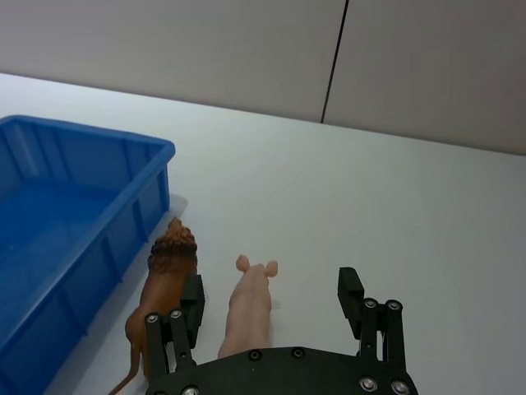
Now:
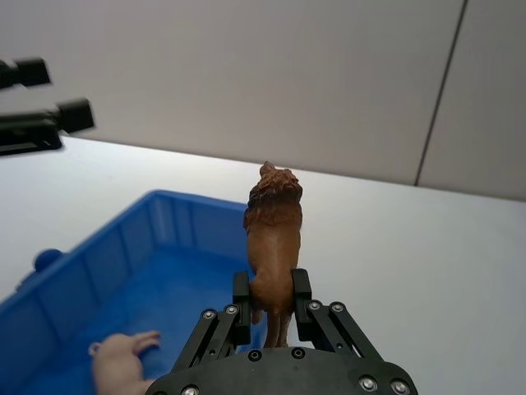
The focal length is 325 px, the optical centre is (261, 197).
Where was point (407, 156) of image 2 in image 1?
[312, 92]
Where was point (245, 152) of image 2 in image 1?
[148, 86]
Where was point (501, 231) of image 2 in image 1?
[389, 164]
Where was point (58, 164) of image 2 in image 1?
out of view
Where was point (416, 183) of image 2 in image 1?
[322, 120]
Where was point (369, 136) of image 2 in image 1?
[274, 69]
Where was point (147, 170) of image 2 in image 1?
[31, 103]
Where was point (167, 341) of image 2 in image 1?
[20, 274]
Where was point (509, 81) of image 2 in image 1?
[404, 13]
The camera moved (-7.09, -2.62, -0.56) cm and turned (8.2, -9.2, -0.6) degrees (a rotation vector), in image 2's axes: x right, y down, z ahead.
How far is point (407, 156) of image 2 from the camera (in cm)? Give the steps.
Match in image 1: (312, 92)
Lens distortion: small
Without the rotation = (312, 92) rotated by (-8.2, 9.2, 0.6) degrees = (365, 139)
Parallax in x = 365 - 407 = -42 px
Pixels from centre = 365 - 261 = 104 px
Depth = (focal length * move right - pixels from centre * move ahead) / parallax = (325 * (-7.09) - 104 * (-0.56)) / (-42) = (-2304.25 - (-58.24)) / (-42) = -2246.01 / (-42) = 53.5 cm
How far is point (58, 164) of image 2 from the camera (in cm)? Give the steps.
Match in image 1: out of view, so can't triangulate
Depth by eye: about 58.9 cm
